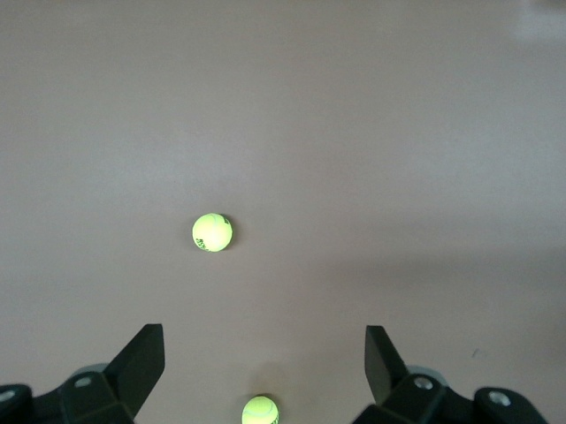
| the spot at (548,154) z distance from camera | 62.1 cm. |
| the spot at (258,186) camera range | 63.2 cm. |
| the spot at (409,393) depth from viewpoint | 10.1 cm. |
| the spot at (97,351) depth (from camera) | 66.0 cm. |
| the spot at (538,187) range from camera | 62.6 cm. |
